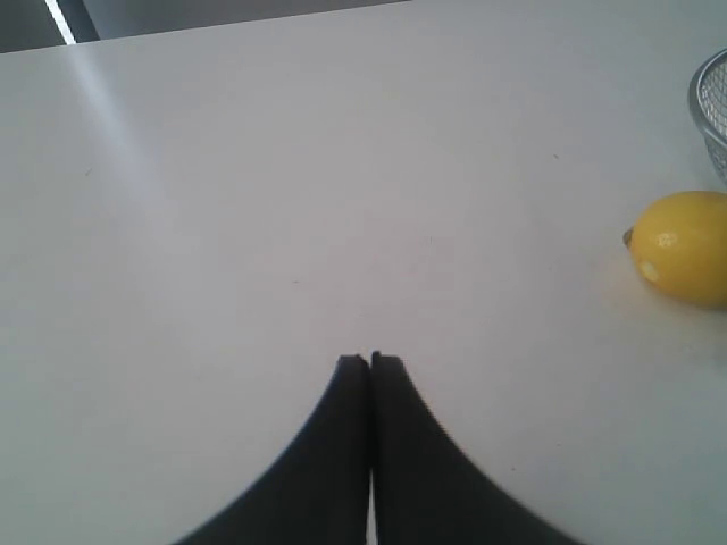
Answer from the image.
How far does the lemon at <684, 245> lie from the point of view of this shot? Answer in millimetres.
260 mm.
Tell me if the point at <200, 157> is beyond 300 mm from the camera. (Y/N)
Y.
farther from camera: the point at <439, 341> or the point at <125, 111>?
The point at <125, 111>.
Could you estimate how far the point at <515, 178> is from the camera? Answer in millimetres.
381 mm.
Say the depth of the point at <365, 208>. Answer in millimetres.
375 mm.
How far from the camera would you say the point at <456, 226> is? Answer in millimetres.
350 mm.
